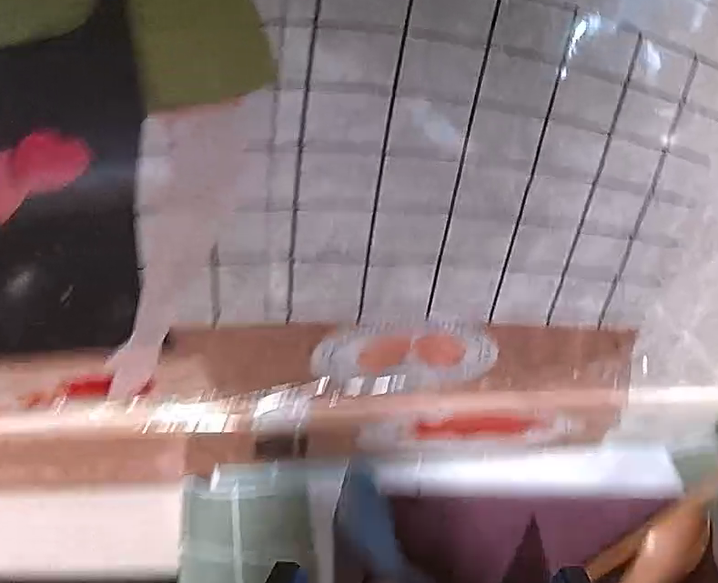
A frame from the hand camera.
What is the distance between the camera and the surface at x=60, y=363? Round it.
approx. 12 inches
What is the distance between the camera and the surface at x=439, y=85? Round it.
approx. 10 inches
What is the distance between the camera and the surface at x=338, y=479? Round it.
approx. 14 inches
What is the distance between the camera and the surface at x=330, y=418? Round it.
approx. 14 inches
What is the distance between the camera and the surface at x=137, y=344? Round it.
approx. 12 inches
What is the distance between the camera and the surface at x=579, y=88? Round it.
approx. 10 inches
